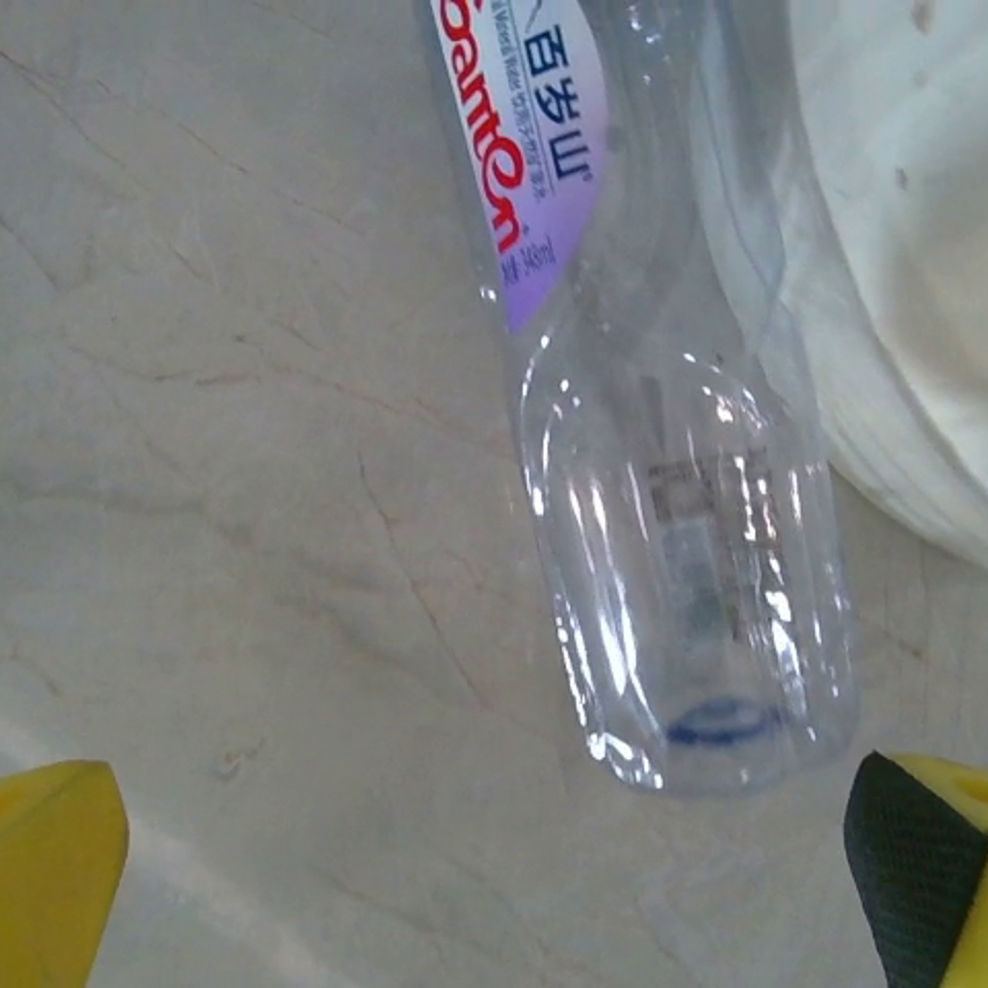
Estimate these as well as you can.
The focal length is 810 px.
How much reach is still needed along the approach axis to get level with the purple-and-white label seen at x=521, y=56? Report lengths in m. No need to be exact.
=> 0.08 metres
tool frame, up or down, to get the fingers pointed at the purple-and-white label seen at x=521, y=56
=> up
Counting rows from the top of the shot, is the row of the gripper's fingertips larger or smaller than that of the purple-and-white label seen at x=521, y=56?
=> larger
